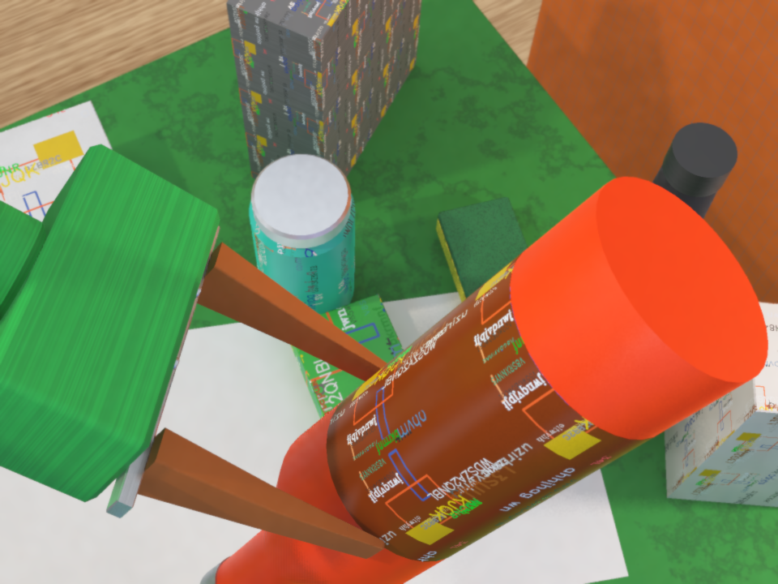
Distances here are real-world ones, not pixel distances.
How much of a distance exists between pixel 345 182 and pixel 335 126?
85 mm

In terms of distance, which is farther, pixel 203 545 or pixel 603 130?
pixel 603 130

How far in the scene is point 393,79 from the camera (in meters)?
0.834

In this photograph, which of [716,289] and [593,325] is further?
[716,289]

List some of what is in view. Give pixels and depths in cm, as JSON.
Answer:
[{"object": "box", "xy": [319, 73], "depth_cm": 66.4}]

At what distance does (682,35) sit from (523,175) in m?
0.251

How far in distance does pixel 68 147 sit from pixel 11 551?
27.8 cm

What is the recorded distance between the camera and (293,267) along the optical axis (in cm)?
68.1

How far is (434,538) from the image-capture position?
39.5cm

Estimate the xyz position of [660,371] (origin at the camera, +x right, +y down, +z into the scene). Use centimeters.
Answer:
(8.0, 2.4, 31.5)

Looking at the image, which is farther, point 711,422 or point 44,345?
point 711,422

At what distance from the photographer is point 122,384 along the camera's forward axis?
34.5 cm

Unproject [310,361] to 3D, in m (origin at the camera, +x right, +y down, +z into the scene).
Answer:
(-0.053, 0.047, 0.731)

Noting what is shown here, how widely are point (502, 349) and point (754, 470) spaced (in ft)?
1.243

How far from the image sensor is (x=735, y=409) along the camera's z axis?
60.2 cm

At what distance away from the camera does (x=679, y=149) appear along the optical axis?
0.489 meters

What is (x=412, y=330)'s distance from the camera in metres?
0.774

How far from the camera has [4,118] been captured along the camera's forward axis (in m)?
1.775
